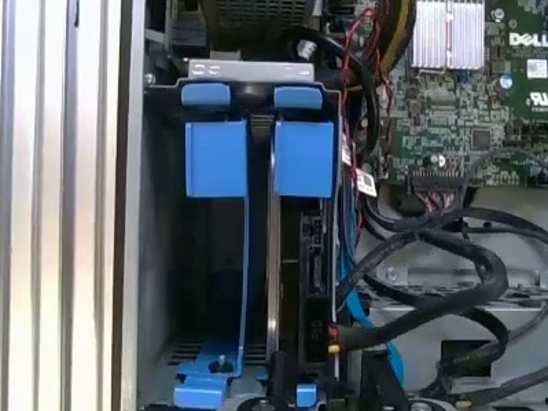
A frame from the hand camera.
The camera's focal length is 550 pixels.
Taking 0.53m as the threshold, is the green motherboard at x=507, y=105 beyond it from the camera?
no
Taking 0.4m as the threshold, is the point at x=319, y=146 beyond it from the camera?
no
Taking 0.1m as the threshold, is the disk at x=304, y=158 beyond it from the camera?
yes
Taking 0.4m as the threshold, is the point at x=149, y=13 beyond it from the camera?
no
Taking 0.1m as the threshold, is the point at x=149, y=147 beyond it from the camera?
yes
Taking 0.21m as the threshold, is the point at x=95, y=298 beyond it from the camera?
yes
